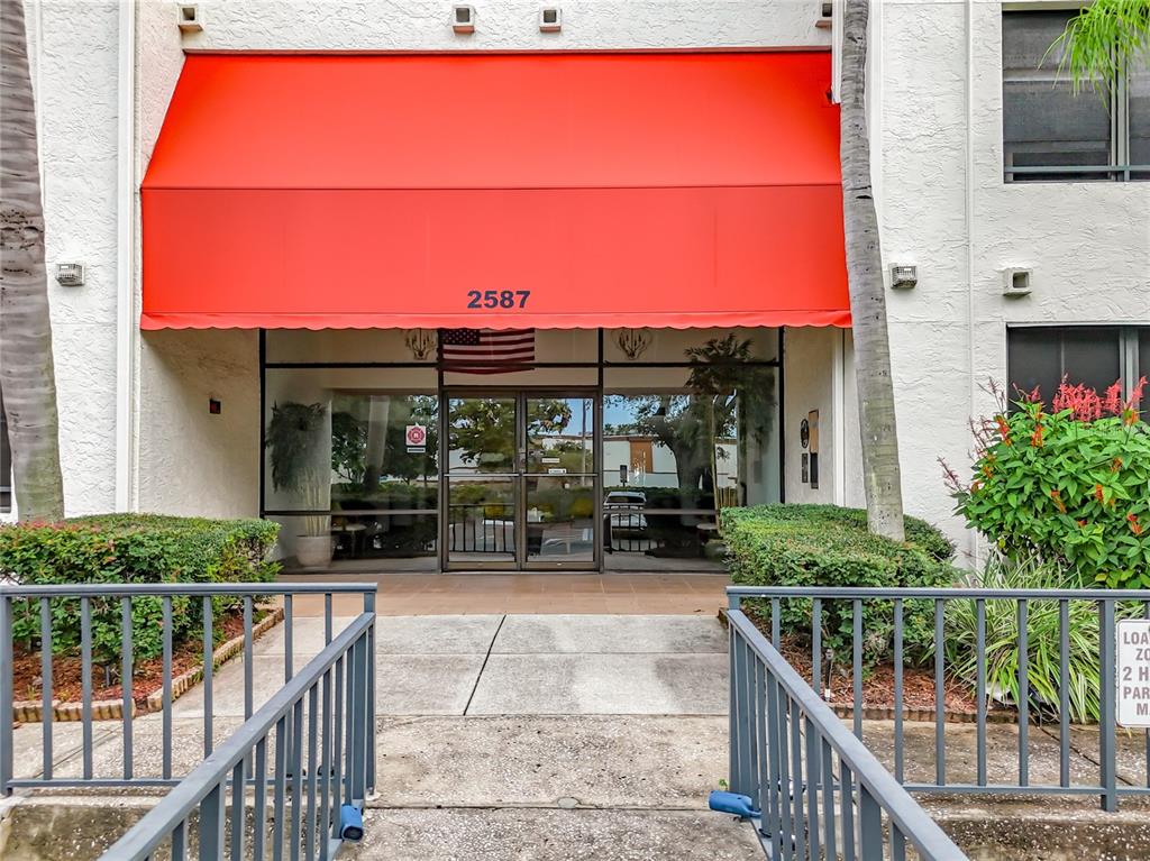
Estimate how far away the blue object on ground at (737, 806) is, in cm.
325.2
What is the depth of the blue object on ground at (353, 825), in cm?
307.4
